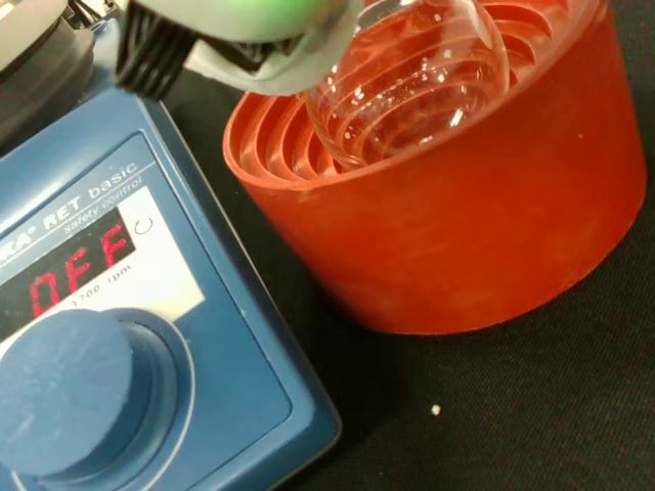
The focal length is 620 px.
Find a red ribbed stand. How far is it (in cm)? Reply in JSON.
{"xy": [457, 234], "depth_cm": 12.3}
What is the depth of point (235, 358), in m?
0.120
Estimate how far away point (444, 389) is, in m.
0.133
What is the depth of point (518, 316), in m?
0.137
